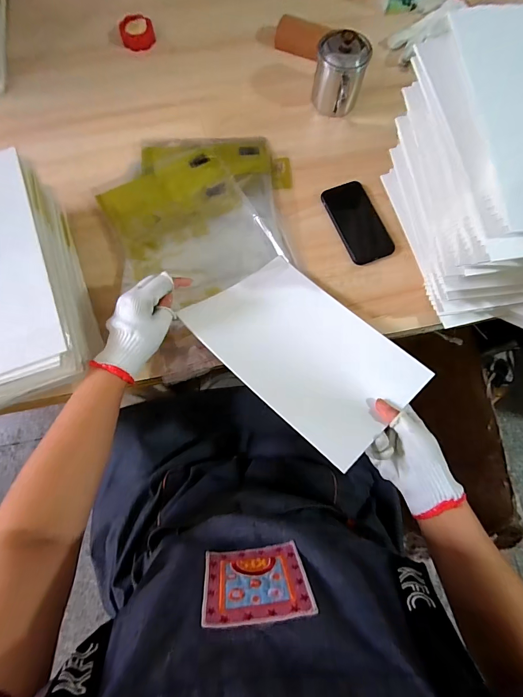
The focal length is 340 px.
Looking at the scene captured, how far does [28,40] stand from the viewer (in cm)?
65.3

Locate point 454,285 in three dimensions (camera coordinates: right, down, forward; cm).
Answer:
(24.9, -8.1, 44.1)

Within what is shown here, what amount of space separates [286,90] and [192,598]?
0.790 meters

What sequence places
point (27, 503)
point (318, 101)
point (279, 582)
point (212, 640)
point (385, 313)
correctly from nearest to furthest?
point (212, 640) < point (279, 582) < point (27, 503) < point (385, 313) < point (318, 101)

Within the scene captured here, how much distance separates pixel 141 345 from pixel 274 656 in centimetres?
32.1

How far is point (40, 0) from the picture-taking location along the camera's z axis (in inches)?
26.17

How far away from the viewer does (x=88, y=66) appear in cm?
66.8

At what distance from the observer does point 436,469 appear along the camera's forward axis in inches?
14.91

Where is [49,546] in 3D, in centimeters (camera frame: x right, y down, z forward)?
(-19.3, 18.1, 31.1)

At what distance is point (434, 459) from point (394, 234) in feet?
1.229

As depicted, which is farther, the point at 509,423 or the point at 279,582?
the point at 509,423

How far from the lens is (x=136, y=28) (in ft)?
2.118

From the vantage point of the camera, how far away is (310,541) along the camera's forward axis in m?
0.316

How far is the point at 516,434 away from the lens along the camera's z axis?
1.303 m

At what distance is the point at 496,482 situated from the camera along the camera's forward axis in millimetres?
829

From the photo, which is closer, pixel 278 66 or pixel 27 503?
pixel 27 503

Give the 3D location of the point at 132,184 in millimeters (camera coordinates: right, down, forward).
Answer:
(-220, -279, 582)

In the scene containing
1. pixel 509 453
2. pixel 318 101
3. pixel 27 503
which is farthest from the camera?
pixel 509 453

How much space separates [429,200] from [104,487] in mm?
637

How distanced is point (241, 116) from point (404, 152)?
0.324 metres

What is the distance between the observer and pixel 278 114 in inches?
25.60

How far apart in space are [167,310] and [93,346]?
122mm

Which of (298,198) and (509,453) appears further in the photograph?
(509,453)
